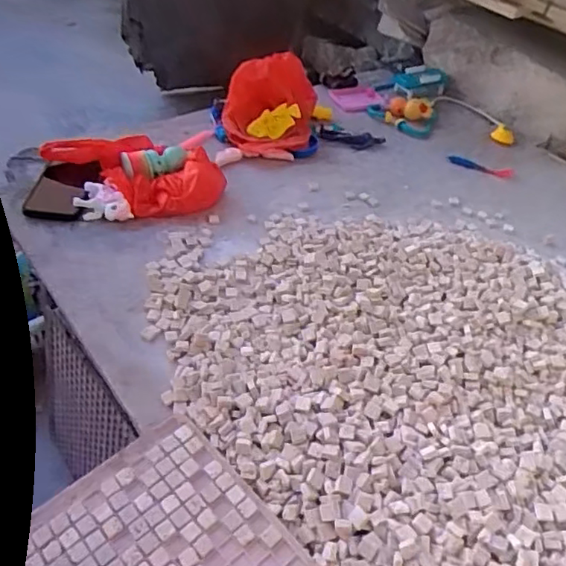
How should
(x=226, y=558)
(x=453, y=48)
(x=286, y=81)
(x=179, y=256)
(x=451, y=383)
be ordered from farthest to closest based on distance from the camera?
(x=453, y=48), (x=286, y=81), (x=179, y=256), (x=451, y=383), (x=226, y=558)

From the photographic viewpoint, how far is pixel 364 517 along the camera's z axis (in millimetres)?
541

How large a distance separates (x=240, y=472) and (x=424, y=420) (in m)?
0.204

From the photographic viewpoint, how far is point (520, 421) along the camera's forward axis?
2.150ft

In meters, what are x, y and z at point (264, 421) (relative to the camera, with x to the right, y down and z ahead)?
(-0.020, 0.146, 0.618)

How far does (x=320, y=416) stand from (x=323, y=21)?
125.2 centimetres

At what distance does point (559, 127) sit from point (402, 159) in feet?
1.190

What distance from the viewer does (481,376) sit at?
0.697m

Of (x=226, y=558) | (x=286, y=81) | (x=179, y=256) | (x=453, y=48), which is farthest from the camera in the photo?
(x=453, y=48)

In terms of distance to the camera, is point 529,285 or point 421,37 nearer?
point 529,285

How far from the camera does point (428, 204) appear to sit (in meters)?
1.019

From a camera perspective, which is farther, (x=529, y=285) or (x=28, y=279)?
(x=28, y=279)

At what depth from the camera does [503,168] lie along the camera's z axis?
1.149 meters

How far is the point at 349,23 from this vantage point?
4.952 ft

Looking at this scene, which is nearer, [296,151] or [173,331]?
[173,331]

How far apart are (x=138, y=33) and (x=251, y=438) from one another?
145.2 cm

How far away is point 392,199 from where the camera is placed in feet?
3.318

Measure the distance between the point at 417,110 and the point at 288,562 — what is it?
945 millimetres

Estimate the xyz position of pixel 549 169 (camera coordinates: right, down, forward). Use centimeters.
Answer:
(53.6, -22.8, 117.7)

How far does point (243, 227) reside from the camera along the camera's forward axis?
2.926 feet

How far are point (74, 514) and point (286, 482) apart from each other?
0.656 ft

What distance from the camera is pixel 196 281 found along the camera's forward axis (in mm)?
775

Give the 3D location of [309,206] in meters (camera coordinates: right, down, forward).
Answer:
(0.043, -0.124, 0.957)
